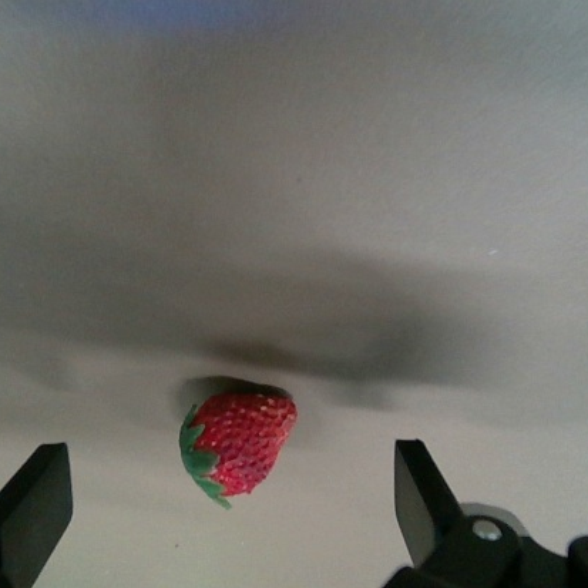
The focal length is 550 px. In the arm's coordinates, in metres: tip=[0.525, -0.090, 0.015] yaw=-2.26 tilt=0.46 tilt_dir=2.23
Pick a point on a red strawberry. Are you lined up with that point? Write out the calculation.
Red strawberry: pixel (232, 439)
Spot straight below the gripper: (233, 450)
Error right in the image: about 0.000 m
Error up in the image: about 0.004 m
Image right, in the arm's axes = (cos(yaw), sin(yaw)) = (cos(-2.26), sin(-2.26)) = (-0.636, -0.772)
Image up, in the arm's axes = (-sin(yaw), cos(yaw)) = (0.772, -0.636)
Move = error right * image right + error up * image up = 0.000 * (-0.636, -0.772) + 0.004 * (0.772, -0.636) = (0.003, -0.003) m
Goal = tip + move = (0.525, -0.090) + (0.003, -0.003) = (0.528, -0.093) m
Length of the move = sqrt(0.003^2 + (-0.003)^2) = 0.004 m
Lined up (within 0.02 m)? 0.004 < 0.02, so yes
